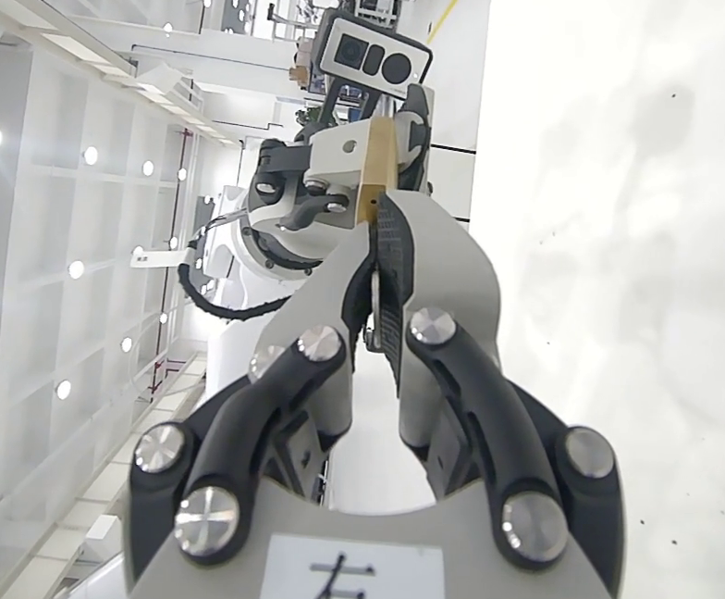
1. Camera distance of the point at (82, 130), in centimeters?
The point at (82, 130) sits about 436.9 cm away.
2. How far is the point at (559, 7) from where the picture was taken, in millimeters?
Its depth is about 380 mm.
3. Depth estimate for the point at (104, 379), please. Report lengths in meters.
Looks like 5.867 m.
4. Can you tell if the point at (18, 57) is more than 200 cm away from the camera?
Yes.
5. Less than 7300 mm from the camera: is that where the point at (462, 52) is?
Yes.
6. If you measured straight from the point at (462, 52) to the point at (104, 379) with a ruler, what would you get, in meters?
Roughly 5.743 m in a straight line.
